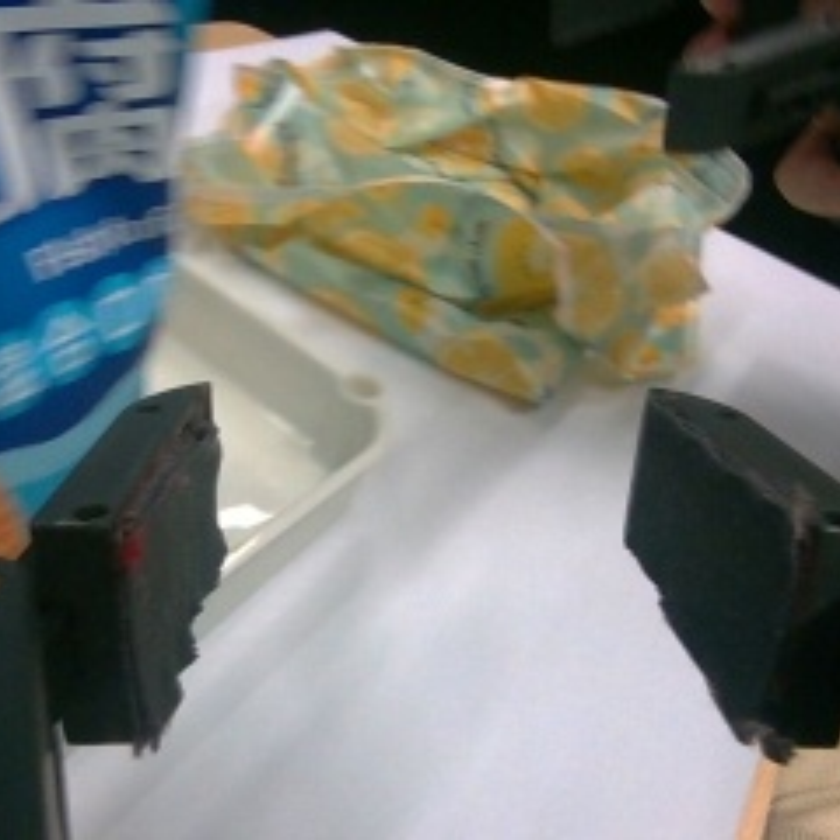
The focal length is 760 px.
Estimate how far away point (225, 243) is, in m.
0.37
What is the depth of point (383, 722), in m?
0.22
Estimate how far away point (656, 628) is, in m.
0.27
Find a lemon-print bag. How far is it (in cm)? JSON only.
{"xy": [474, 204], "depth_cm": 31.6}
